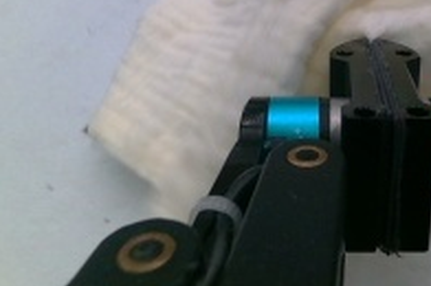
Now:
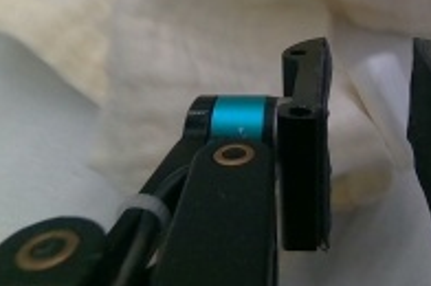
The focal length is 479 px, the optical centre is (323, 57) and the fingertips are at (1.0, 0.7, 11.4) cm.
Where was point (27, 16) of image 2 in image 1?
[129, 140]
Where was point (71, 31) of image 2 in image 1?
[154, 145]
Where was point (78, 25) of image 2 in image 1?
[159, 137]
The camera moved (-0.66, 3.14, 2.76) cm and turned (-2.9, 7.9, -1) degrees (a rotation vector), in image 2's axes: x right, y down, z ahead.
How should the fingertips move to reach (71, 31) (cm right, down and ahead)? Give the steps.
Same point in image 1: (154, 145)
Lens distortion: small
Corrected for the turn = (154, 145) rotated by (2.9, -7.9, 1) degrees = (76, 121)
Shift in y = 121 - 31 = 90 px
Pixels from centre = 121 - 57 = 64 px
Depth = (focal length · move down - pixels from centre · move ahead) / shift = (479 · 3.14 - 64 · 2.76) / 90 = (1504.06 - 176.64) / 90 = 1327.42 / 90 = 14.7 cm
Right of the camera = (x - centre x) · depth / focal length = (71 - 323) · 14.7 / 479 = -7.7 cm
Down from the camera = (y - centre y) · depth / focal length = (31 - 57) · 14.7 / 479 = -0.8 cm
Offset = (right, down, depth) - fingertips = (-7.7, -0.8, 14.7) - (1.0, 0.7, 11.4) = (-8.7, -1.5, 3.3) cm
Between the fingers? no
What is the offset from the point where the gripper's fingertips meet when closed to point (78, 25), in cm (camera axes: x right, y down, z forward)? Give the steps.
Same point in image 1: (159, 137)
Lens distortion: small
Corrected for the turn = (159, 137) rotated by (2.9, -7.9, 1) degrees = (81, 113)
Shift in y = 113 - 25 = 88 px
Pixels from centre = 113 - 57 = 56 px
Depth = (focal length · move down - pixels from centre · move ahead) / shift = (479 · 3.14 - 56 · 2.76) / 88 = (1504.06 - 154.56) / 88 = 1349.5 / 88 = 15.3 cm
Right of the camera = (x - centre x) · depth / focal length = (78 - 323) · 15.3 / 479 = -7.8 cm
Down from the camera = (y - centre y) · depth / focal length = (25 - 57) · 15.3 / 479 = -1.0 cm
Offset = (right, down, depth) - fingertips = (-7.8, -1.0, 15.3) - (1.0, 0.7, 11.4) = (-8.8, -1.7, 3.9) cm
Between the fingers? no
